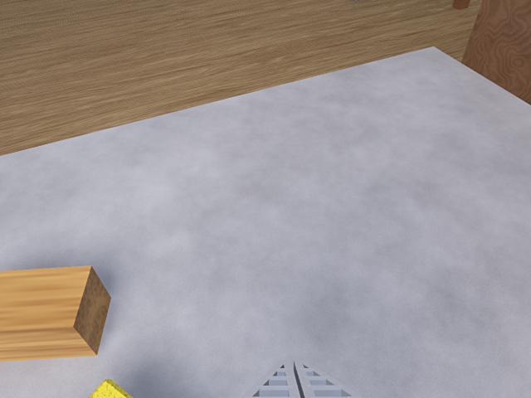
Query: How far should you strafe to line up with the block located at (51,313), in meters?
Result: 0.128 m to the left.
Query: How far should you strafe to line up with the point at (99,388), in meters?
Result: 0.092 m to the left.
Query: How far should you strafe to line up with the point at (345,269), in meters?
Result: 0.046 m to the right.
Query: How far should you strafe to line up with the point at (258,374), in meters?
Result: 0.014 m to the left.
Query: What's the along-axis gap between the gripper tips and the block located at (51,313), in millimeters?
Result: Approx. 80 mm.
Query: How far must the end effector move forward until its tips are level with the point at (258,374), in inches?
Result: Approx. 3.6 in.
